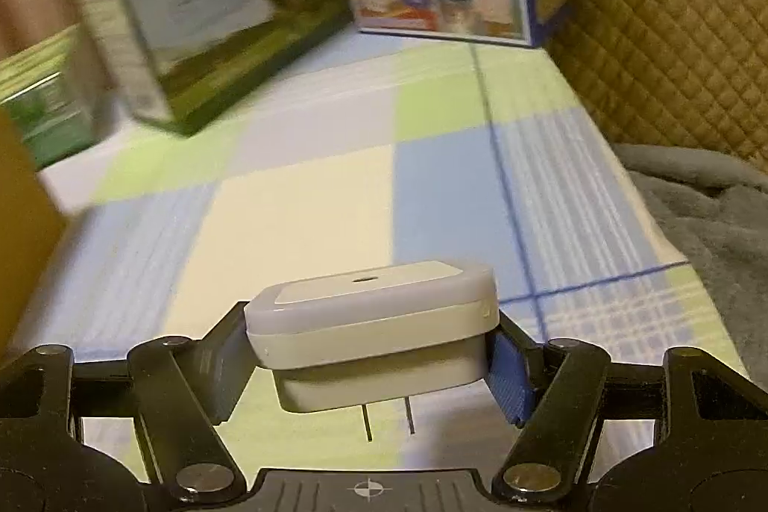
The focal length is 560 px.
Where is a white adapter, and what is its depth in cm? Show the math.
Pixel: (388, 331)
Edge pixels: (256, 354), (497, 314)
Size in pixels = √((497 - 256)² + (354 - 314)²) = 244 px
True size ≈ 5.1 cm
Depth = focal length · true size / size in pixels = 560 · 5.1 / 244 = 11.7 cm
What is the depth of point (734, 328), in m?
0.479
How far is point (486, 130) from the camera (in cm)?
41.7
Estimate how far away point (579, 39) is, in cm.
58.7
